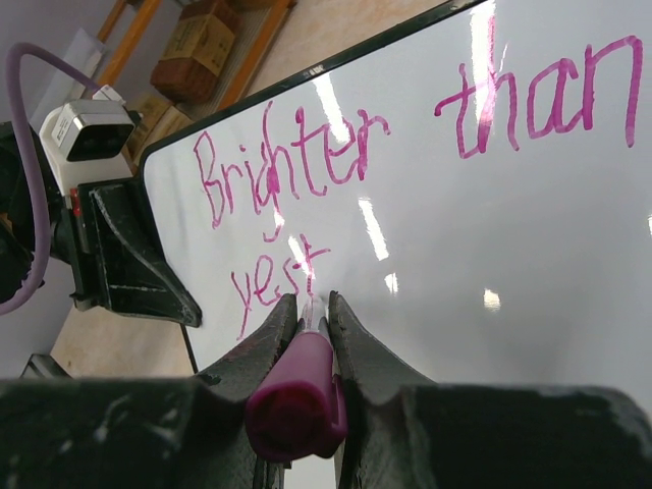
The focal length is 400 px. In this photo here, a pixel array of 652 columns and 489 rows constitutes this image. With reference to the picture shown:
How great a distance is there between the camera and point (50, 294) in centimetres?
69.4

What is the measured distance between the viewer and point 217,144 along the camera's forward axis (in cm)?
24.0

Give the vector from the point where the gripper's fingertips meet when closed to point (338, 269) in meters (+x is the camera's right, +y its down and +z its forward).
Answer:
(0.010, -0.009, 0.058)

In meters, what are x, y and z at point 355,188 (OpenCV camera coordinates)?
(0.014, -0.028, 0.192)

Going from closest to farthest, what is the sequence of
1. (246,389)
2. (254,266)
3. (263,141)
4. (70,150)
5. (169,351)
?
(246,389) → (263,141) → (254,266) → (70,150) → (169,351)

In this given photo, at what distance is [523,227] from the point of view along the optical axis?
150mm

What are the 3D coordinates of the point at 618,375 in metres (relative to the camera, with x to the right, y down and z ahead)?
(0.104, 0.045, 0.140)

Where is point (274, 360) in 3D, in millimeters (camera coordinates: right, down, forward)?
(-11, 25, 88)

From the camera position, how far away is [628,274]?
0.13 meters

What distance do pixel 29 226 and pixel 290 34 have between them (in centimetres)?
44.1

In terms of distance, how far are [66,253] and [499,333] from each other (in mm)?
313

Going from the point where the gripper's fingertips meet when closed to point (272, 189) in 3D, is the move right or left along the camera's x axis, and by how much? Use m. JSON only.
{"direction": "left", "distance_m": 0.026}

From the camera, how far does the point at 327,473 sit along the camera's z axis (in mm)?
254

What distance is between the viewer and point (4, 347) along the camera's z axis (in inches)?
26.16

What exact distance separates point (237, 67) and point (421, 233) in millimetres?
542

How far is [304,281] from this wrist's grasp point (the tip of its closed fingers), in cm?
7.5

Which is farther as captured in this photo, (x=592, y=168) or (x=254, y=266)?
(x=254, y=266)

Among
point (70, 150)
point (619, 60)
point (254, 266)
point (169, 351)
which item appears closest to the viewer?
point (619, 60)

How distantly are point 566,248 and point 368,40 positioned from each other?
4.59 inches

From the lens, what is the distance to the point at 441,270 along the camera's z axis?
0.565 feet

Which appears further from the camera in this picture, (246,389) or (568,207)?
(568,207)

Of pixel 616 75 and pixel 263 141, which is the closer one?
pixel 616 75

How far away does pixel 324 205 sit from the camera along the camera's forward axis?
8.05 inches

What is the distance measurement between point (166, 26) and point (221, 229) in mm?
599

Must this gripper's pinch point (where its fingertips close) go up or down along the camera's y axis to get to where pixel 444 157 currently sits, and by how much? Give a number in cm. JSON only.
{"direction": "up", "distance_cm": 5.7}

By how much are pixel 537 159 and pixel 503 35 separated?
0.151 feet

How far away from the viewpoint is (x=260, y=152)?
222mm
